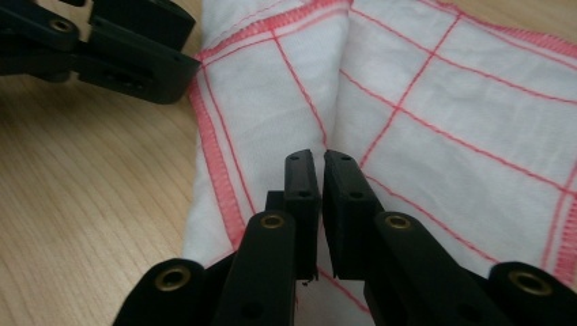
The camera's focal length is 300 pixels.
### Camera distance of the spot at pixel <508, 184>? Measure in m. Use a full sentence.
The distance between the lens and the spot at pixel <508, 184> is 0.134 meters.

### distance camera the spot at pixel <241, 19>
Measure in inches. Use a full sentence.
Looking through the camera, the spot at pixel <241, 19> is about 6.3 inches away.

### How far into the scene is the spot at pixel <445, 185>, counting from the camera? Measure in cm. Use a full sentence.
In this image, the depth of the spot at pixel <445, 185> is roughly 13.4 centimeters.

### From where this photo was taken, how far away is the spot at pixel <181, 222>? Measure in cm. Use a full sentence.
The estimated depth of the spot at pixel <181, 222> from the camera is 12.9 centimeters.

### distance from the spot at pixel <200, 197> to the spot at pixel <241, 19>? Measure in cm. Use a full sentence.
Measured point to point, the spot at pixel <200, 197> and the spot at pixel <241, 19> are 10.4 centimeters apart.

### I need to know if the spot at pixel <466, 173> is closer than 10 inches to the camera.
yes

